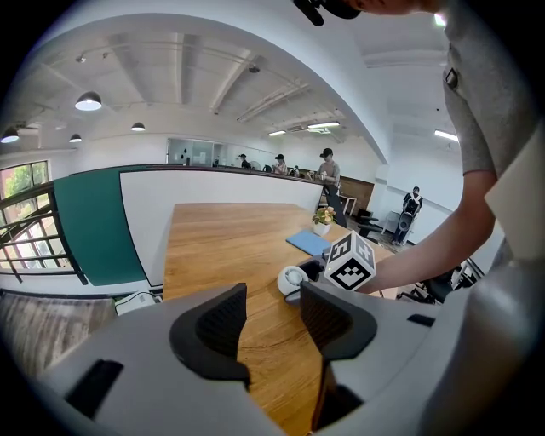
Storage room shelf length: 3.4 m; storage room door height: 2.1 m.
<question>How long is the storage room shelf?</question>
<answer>The storage room shelf is 3.4 m long.</answer>
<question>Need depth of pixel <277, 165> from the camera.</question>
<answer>Around 3.39 m.</answer>
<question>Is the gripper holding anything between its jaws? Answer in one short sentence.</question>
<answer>No, the gripper's black jaws are open with nothing held between them.</answer>
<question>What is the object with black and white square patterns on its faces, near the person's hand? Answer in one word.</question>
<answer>Cube</answer>
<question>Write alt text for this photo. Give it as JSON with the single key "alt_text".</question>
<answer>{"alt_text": "Wide-angle view past open black gripper jaws to a wooden table in a bright white room, with a person reaching in from the right"}</answer>
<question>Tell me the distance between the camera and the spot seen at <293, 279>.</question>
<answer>The camera is 0.27 m from the spot seen at <293, 279>.</answer>
